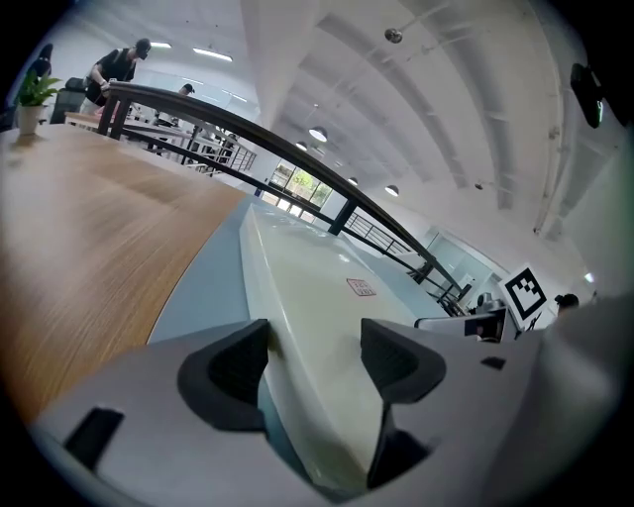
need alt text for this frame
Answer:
Fisheye view of black gripper fingers around a pale object on a table in a white-ceilinged office.
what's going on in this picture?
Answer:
A gripper with two black fingers is at a pale, glossy, slab-like object on a table in a bright open office, with people in the background.
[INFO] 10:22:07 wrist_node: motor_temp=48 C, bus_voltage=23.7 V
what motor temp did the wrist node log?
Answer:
The wrist node logged a motor temp of 48 C.
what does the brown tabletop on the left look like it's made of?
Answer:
Wood or wood-effect laminate
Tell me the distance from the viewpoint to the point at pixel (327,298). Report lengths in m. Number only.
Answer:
0.13
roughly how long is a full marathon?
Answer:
A marathon is about 42.2 km, or 26.2 miles.
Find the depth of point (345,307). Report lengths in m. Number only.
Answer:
0.13
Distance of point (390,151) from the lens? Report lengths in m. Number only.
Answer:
3.96
